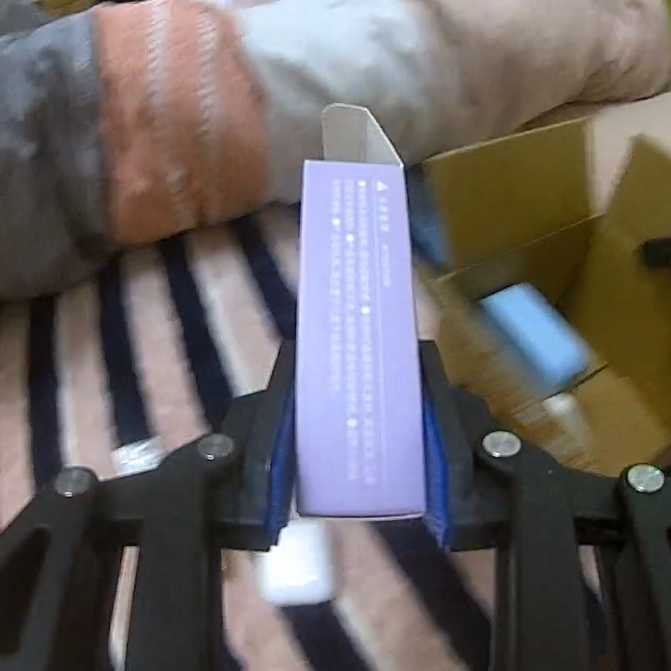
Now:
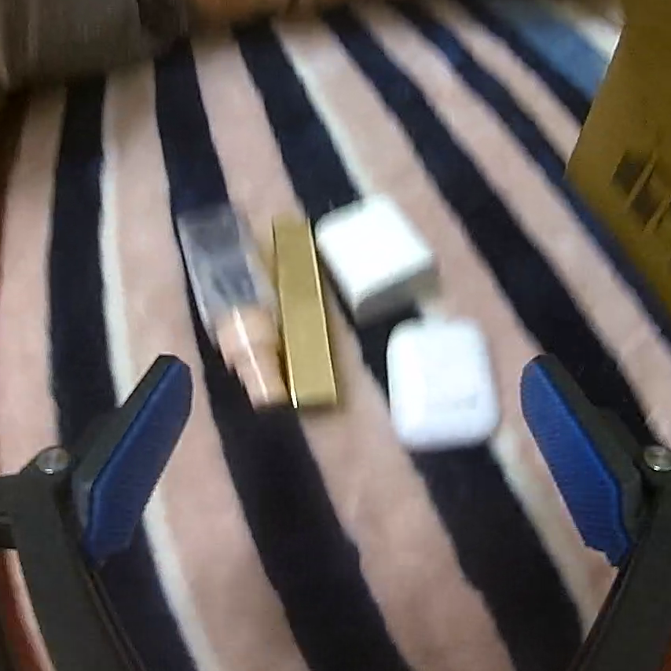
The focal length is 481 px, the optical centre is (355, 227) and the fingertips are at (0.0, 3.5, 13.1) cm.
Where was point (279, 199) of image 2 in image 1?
[190, 423]
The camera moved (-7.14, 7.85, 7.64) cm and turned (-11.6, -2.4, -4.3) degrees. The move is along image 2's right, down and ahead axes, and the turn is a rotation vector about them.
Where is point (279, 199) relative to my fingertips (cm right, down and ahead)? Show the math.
Match in image 1: (190, 423)
Lens distortion: too large to triangulate
Depth by eye ~ 25.0 cm
Right of the camera = (x - centre x) * depth / focal length = (279 - 355) * 25.0 / 481 = -4.0 cm
Down from the camera = (y - centre y) * depth / focal length = (199 - 227) * 25.0 / 481 = -1.5 cm
Offset = (right, down, depth) - fingertips = (-4.0, -1.5, 25.0) - (0.0, 3.5, 13.1) = (-4.0, -5.0, 11.9) cm
If I closed now, would that point be between the fingertips? no
